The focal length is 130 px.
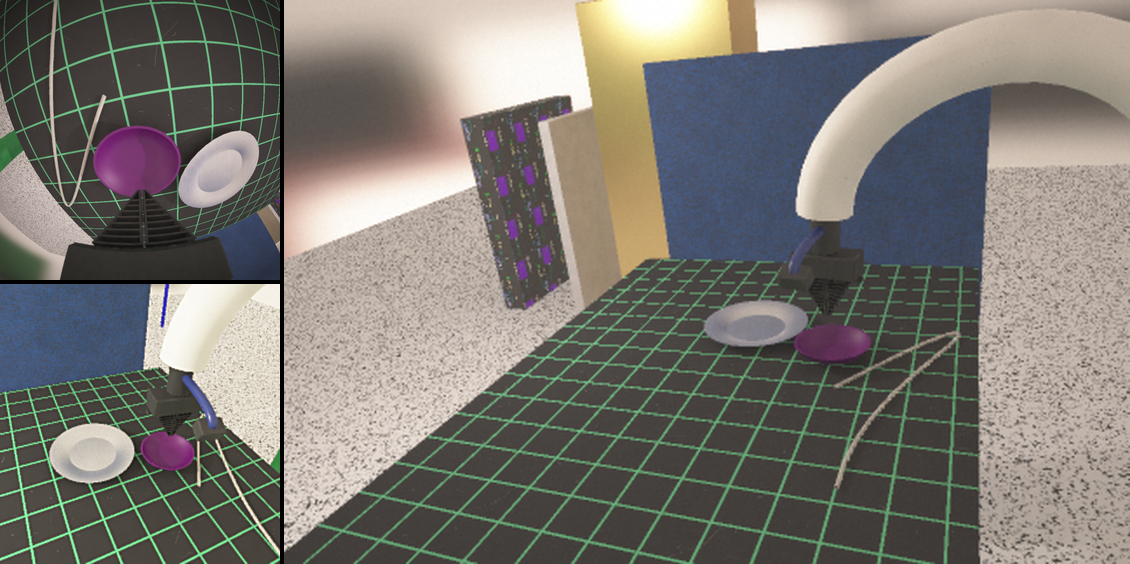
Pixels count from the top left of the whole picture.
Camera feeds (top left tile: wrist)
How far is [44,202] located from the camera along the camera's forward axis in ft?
4.717

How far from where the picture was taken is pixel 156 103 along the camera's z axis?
15.3cm

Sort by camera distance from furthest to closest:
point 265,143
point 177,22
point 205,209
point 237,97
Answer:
point 205,209, point 265,143, point 237,97, point 177,22

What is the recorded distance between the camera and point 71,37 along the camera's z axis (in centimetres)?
11.1

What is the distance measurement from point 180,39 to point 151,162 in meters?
0.164

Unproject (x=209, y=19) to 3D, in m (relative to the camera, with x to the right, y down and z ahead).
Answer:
(0.088, -0.151, 0.103)

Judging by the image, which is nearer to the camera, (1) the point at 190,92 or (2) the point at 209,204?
(1) the point at 190,92

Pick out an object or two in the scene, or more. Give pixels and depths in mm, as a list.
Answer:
- bowl [137, 160]: 182 mm
- plate [219, 170]: 199 mm

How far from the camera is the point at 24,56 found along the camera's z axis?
11.1 centimetres

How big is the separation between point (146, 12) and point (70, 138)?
7.44 inches

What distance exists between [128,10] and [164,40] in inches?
2.27

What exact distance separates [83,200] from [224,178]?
27.4 centimetres

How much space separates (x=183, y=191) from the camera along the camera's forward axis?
202 mm

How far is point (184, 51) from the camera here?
4.93 inches

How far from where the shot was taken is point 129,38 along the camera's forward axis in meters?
0.118

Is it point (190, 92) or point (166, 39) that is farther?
point (190, 92)

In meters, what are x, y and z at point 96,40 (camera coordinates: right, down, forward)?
(-0.050, -0.113, 0.117)

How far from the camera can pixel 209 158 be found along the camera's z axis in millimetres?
183
